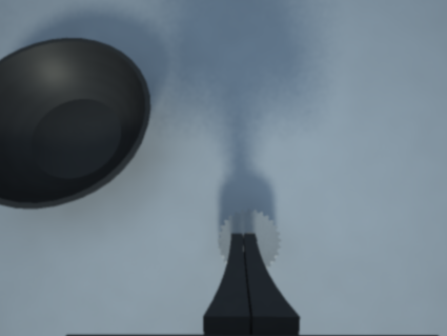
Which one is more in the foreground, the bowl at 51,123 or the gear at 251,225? the gear
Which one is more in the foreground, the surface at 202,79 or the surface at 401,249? the surface at 401,249
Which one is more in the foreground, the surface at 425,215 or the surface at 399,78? the surface at 425,215
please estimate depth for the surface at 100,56 192 mm
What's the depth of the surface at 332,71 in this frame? 215 mm
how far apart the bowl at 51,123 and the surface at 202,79 102 mm
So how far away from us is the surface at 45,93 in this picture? 201 mm
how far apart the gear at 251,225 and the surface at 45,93 157 mm
